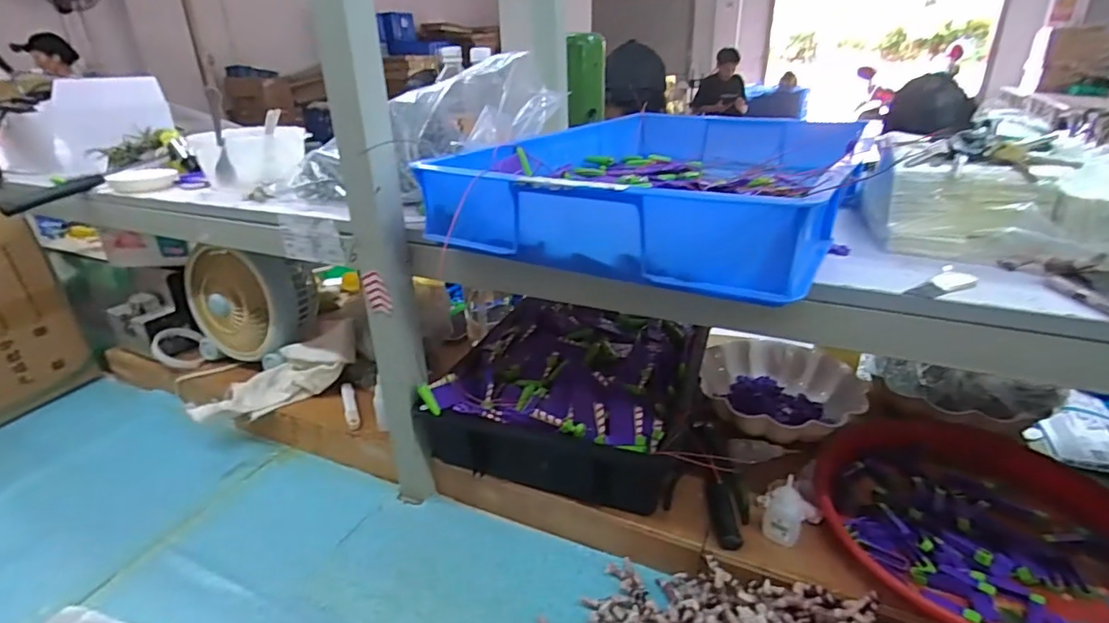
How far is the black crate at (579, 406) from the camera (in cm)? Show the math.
Edge pixels: (418, 389), (682, 441)
Real span ≈ 36.1 cm
Span in pixels = √((682 - 418)² + (441 - 389)²) = 269 px
Focal length ≈ 550 px
Depth = focal length · real span / span in pixels = 550 · 36.1 / 269 = 73.8 cm
